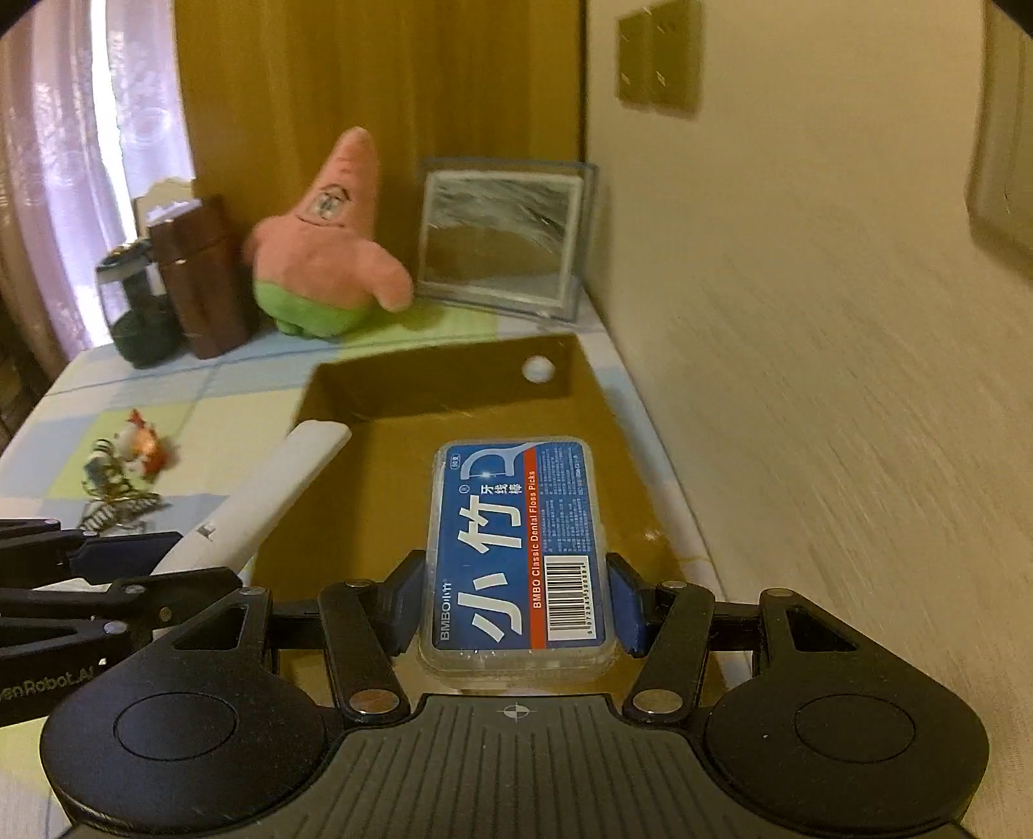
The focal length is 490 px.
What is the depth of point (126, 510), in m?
0.332
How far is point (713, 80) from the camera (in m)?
0.206
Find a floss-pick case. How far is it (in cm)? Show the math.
Pixel: (517, 549)
Endpoints: (426, 564), (605, 559)
Apparent span = √((605 - 426)² + (564 - 559)²) = 179 px
Real span ≈ 4.8 cm
Distance from the camera = focal length · real span / apparent span = 490 · 4.8 / 179 = 13.1 cm
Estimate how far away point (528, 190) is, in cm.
46.4
